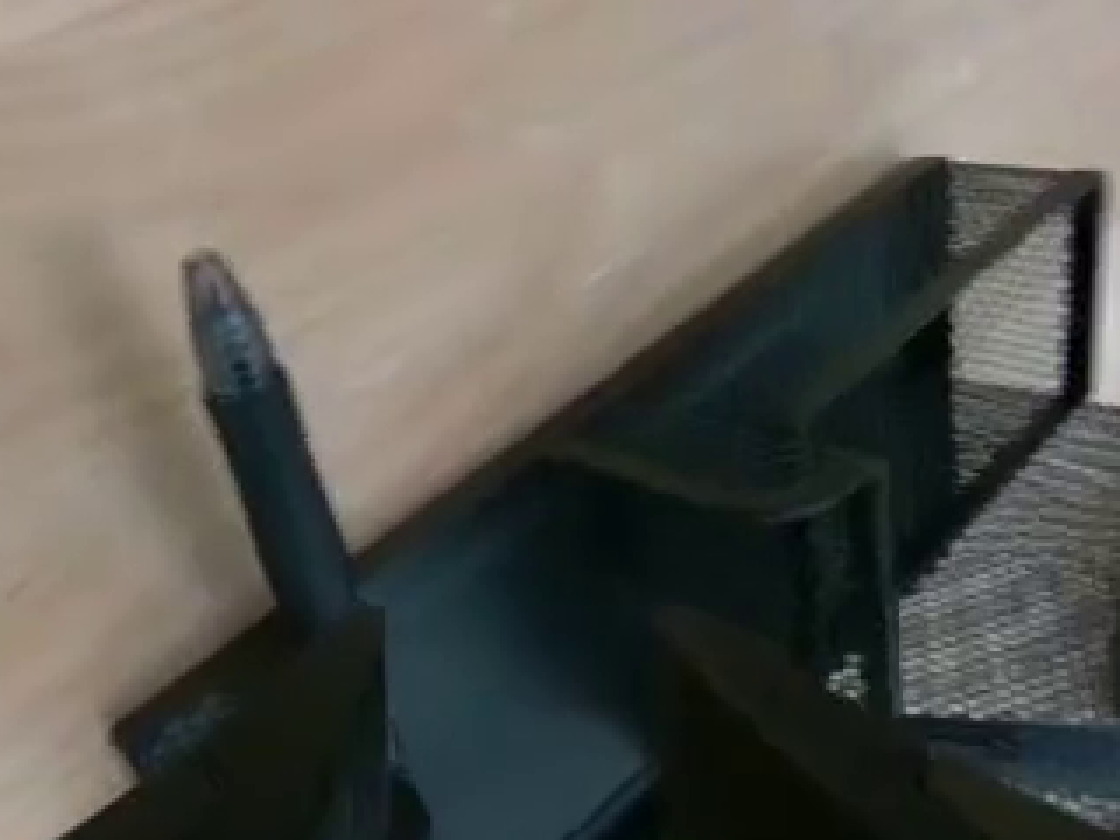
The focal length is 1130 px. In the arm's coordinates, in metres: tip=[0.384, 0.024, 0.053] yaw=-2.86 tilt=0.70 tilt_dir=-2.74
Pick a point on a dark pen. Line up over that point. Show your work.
Dark pen: at (267, 453)
Going straight down, the gripper lands at: (252, 527)
Gap right in the image ≈ 0.001 m
Gap up in the image ≈ 0.010 m
Image right, in the arm's axes = (cos(yaw), sin(yaw)) = (cos(-2.86), sin(-2.86)) = (-0.961, -0.278)
Image up, in the arm's axes = (-sin(yaw), cos(yaw)) = (0.278, -0.961)
Move = gap right × image right + gap up × image up = 0.001 × (-0.961, -0.278) + 0.010 × (0.278, -0.961) = (0.002, -0.010) m
New position = tip + move = (0.384, 0.024) + (0.002, -0.010) = (0.386, 0.014) m
Length of the move = √(0.002² + (-0.010)²) = 0.010 m
Lined up before moving (within 0.02 m)? 0.010 < 0.02, so yes
